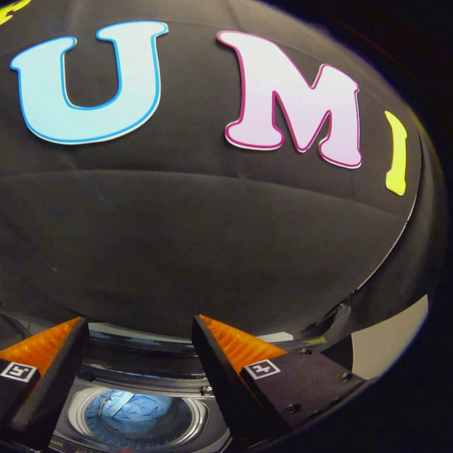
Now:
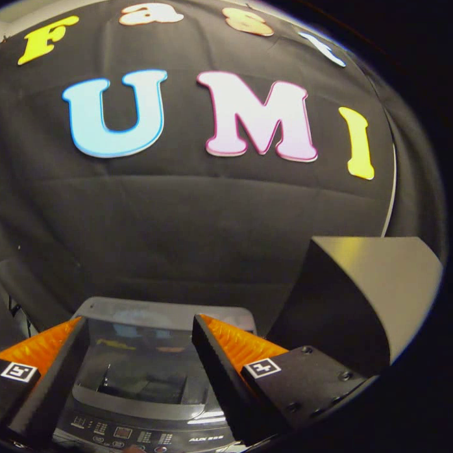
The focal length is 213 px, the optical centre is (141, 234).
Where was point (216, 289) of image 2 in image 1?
[213, 298]
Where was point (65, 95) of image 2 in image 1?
[14, 62]
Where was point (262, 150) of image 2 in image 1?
[302, 147]
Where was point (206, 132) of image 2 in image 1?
[226, 112]
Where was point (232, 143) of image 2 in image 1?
[263, 133]
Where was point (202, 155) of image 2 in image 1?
[217, 146]
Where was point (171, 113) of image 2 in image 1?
[173, 83]
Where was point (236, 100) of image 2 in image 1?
[275, 74]
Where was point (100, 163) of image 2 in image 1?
[65, 152]
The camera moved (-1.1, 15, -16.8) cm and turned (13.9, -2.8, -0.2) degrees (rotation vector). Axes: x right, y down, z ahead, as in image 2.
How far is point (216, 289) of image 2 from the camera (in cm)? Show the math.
Match in image 1: (213, 298)
Lens distortion: too large to triangulate
Depth by eye ≈ 69.4 cm
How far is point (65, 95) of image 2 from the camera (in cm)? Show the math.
Match in image 1: (14, 62)
Lens distortion: too large to triangulate
Depth by eye ≈ 51.4 cm
